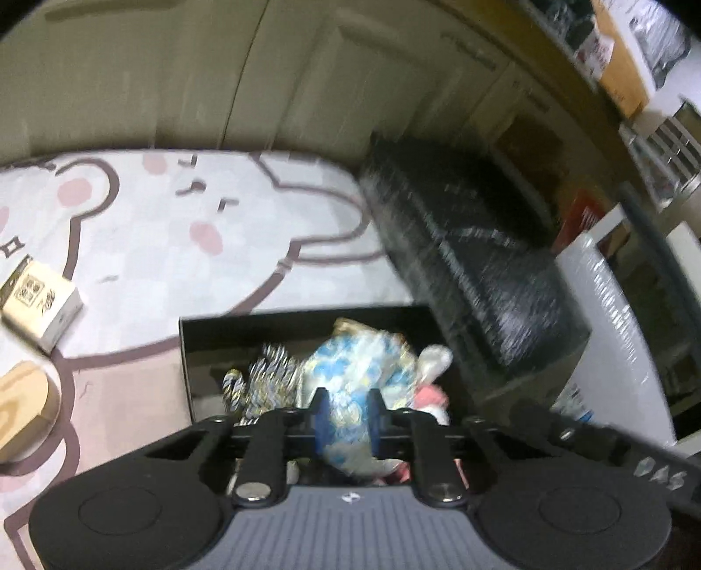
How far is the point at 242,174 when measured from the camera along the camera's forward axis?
35.4 centimetres

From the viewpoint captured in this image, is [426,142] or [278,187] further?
[426,142]

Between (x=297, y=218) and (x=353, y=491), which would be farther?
(x=297, y=218)

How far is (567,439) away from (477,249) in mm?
273

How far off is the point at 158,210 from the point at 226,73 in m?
0.183

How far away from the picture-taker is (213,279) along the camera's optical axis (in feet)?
0.896

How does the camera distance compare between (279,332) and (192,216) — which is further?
(192,216)

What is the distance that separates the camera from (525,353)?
30.0cm

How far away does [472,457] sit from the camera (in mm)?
81

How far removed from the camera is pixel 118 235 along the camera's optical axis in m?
0.247

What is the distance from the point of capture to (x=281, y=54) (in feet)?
0.927

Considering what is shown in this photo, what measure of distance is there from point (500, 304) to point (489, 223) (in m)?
0.127

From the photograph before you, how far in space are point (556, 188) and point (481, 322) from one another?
59.6 cm

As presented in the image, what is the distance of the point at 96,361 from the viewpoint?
19.0 cm

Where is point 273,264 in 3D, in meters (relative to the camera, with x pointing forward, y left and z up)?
(0.312, 0.074, 0.054)

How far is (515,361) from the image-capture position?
0.952ft

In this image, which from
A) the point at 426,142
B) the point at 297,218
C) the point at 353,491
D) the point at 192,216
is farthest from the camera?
the point at 426,142

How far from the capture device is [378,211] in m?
0.409

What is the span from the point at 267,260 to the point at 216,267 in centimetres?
5.2

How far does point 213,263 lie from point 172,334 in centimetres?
8.1

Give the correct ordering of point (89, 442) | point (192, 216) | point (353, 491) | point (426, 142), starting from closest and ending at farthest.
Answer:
1. point (353, 491)
2. point (89, 442)
3. point (192, 216)
4. point (426, 142)

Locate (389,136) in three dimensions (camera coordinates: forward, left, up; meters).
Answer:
(0.419, -0.058, 0.265)

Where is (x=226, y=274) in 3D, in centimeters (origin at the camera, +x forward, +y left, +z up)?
(28.1, 11.1, 4.1)
